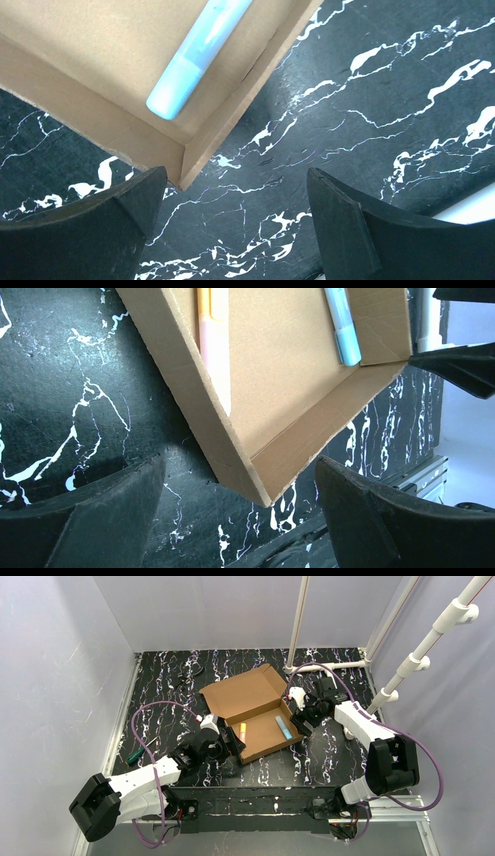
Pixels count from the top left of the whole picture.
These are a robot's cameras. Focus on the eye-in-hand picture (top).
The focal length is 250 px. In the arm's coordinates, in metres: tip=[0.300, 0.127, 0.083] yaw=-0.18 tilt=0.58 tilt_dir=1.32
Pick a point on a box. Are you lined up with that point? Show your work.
Box: at (87, 58)
Spot straight below the gripper: (234, 140)
Error right in the image ~ -0.107 m
Error up in the image ~ 0.066 m
Image right, in the arm's axes = (cos(yaw), sin(yaw)) = (cos(-0.18), sin(-0.18)) = (0.984, -0.179)
Image up, in the arm's axes = (-sin(yaw), cos(yaw)) = (0.179, 0.984)
Move = error right * image right + error up * image up = -0.107 * (0.984, -0.179) + 0.066 * (0.179, 0.984) = (-0.093, 0.084) m
Goal = tip + move = (0.300, 0.127) + (-0.093, 0.084) = (0.207, 0.211) m
Length of the move = sqrt((-0.093)**2 + 0.084**2) = 0.125 m
Lined up (within 0.02 m)? 0.125 >= 0.02, so no
